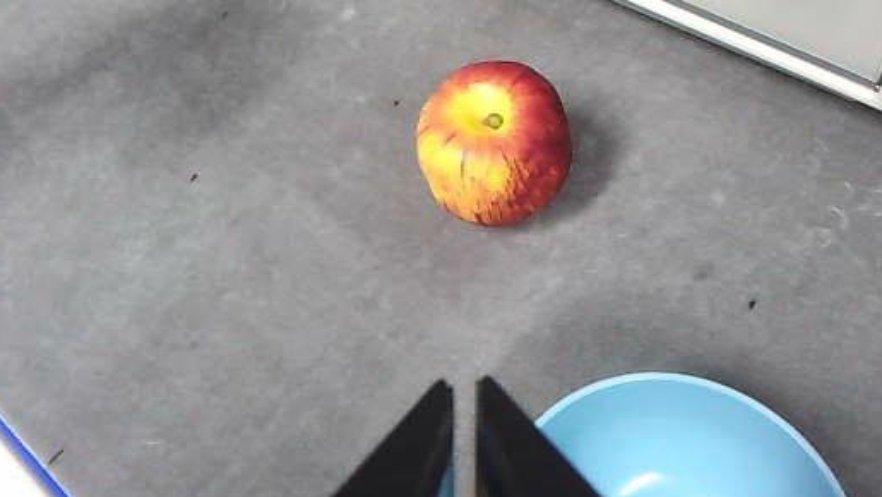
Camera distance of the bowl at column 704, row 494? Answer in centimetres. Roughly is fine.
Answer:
Maybe 30 centimetres.
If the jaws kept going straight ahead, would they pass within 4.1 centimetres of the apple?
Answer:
Yes.
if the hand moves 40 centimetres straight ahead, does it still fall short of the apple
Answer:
No.
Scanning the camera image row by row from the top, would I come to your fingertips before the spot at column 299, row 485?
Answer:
Yes.
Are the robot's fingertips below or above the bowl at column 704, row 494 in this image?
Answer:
The robot's fingertips appear above the bowl at column 704, row 494 in the image.
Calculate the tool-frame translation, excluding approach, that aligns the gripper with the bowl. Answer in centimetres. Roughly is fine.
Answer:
Needs 9 centimetres right and 14 centimetres down to point at the bowl.
